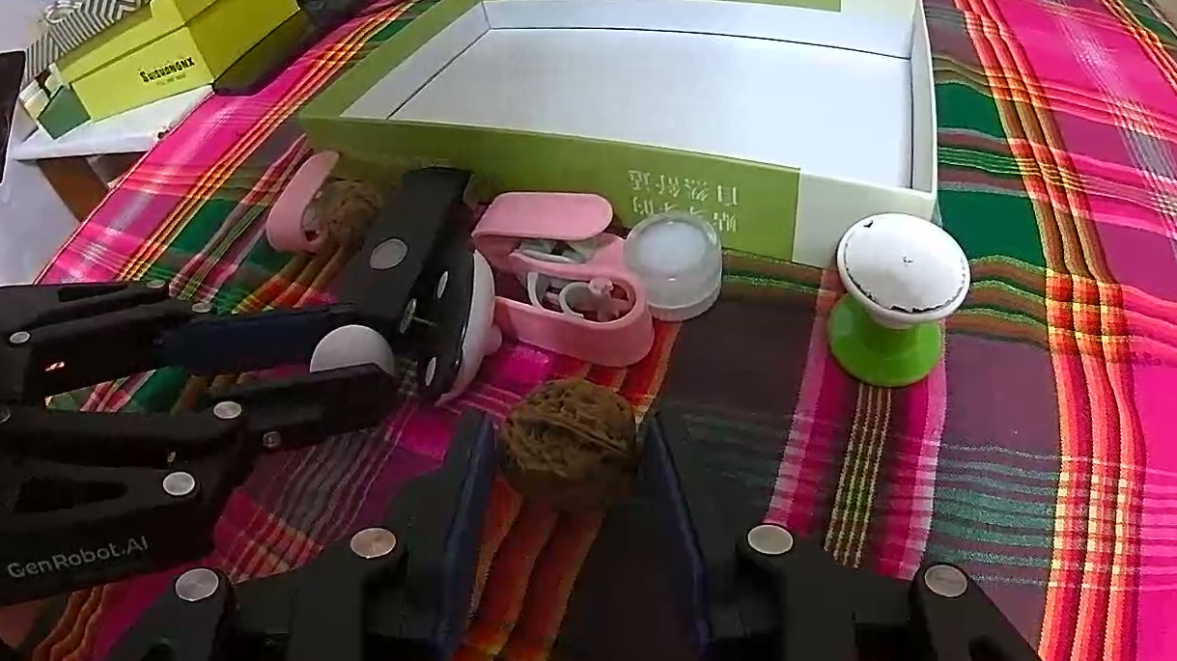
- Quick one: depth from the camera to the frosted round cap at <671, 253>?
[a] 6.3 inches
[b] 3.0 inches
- a
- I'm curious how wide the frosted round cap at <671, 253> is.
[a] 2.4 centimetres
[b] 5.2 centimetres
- a
